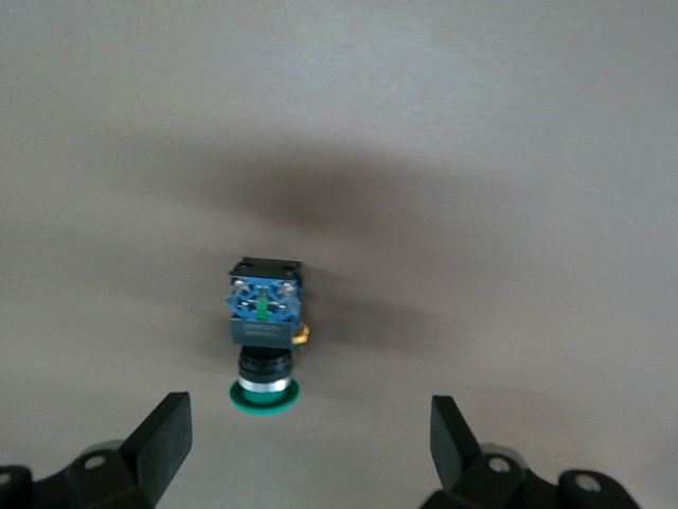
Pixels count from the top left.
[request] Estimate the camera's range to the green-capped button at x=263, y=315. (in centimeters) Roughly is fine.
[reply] 20 centimeters
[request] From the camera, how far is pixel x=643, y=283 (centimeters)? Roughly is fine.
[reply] 23 centimeters
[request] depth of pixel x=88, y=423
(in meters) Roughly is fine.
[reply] 0.26 meters
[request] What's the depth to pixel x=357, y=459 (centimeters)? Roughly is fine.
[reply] 27 centimeters
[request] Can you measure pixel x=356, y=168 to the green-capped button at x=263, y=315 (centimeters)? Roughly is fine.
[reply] 9 centimeters
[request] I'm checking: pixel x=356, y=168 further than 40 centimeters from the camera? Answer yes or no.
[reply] No
